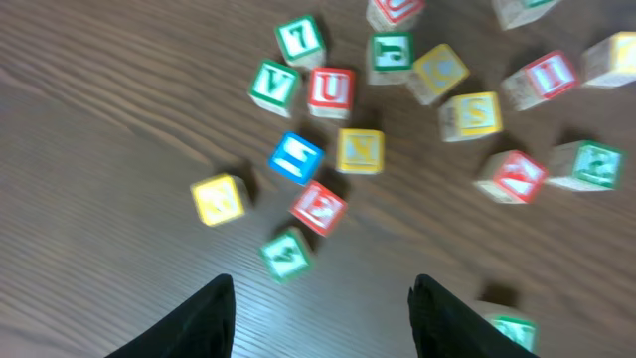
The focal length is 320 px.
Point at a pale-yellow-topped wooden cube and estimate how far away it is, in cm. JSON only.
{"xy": [440, 71], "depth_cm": 23.7}
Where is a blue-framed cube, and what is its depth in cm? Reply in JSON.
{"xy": [296, 157], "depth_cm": 23.7}
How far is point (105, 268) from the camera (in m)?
0.267
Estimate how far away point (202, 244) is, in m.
0.266
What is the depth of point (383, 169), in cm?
26.4
